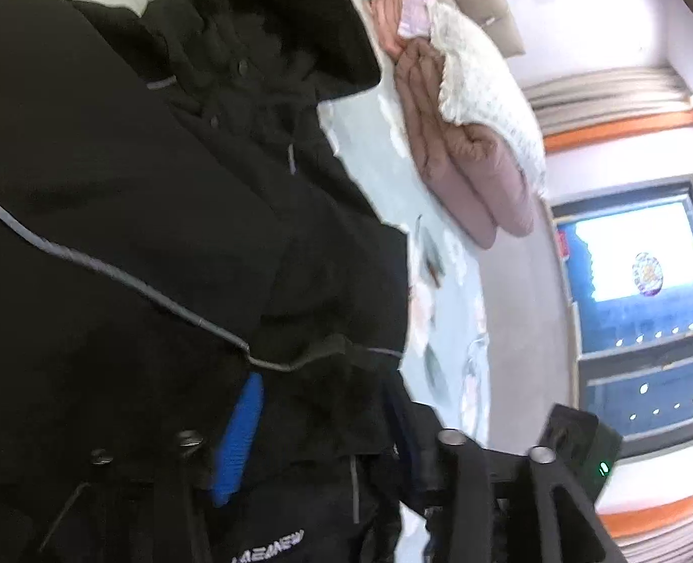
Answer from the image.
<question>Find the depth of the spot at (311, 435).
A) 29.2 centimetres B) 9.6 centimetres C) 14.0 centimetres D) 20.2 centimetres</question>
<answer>D)</answer>
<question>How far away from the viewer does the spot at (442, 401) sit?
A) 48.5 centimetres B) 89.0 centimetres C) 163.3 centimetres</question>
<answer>A)</answer>
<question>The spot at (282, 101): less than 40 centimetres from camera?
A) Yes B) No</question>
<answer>A)</answer>
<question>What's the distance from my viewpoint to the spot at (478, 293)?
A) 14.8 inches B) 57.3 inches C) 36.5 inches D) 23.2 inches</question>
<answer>C)</answer>
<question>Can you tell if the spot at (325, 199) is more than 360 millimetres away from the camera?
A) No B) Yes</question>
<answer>A)</answer>
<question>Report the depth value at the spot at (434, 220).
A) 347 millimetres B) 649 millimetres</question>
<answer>B)</answer>
